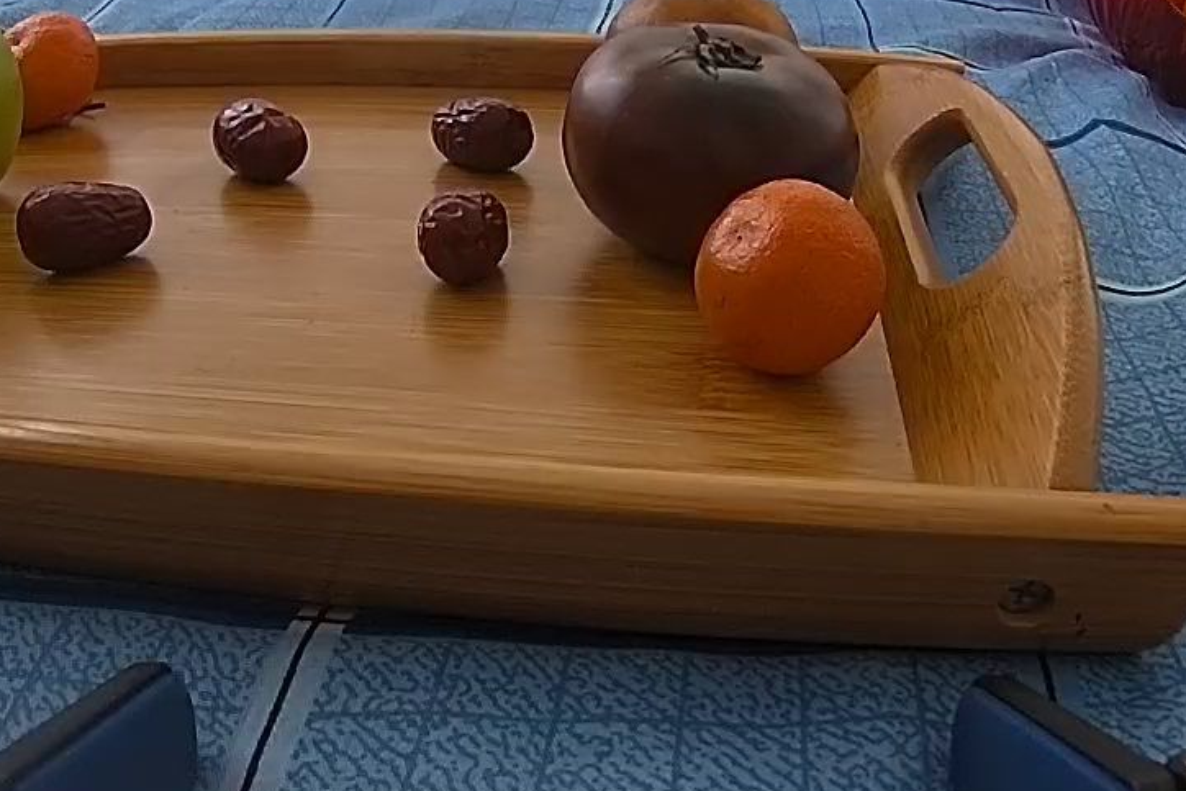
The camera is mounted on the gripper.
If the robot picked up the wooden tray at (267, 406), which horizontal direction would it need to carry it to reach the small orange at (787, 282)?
Right
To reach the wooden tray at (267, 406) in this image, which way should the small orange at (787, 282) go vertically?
Down
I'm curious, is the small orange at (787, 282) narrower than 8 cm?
Yes
